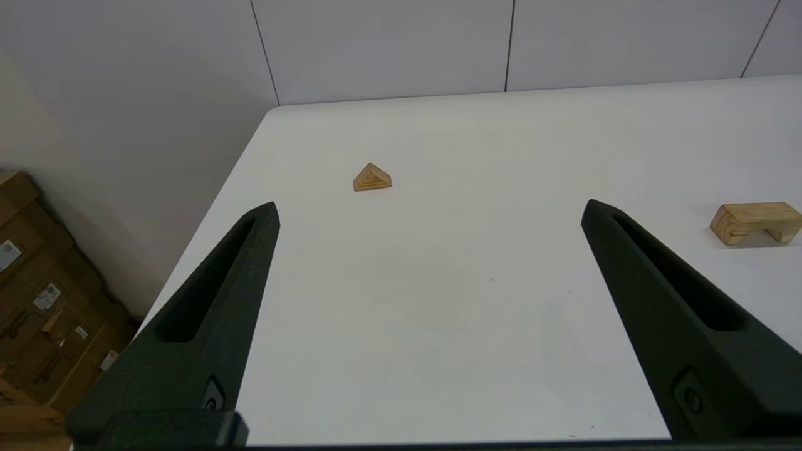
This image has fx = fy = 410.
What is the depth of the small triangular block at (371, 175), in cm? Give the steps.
True span ≈ 4.2 cm
Opposite edges: (354, 178), (387, 174)
Span in the image = √((387 - 354)² + (178 - 174)²) = 33 px
Depth = focal length · true span / span in the image = 410 · 4.2 / 33 = 52.2 cm
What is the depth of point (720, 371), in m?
0.069
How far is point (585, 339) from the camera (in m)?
0.327
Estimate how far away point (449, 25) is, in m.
0.632
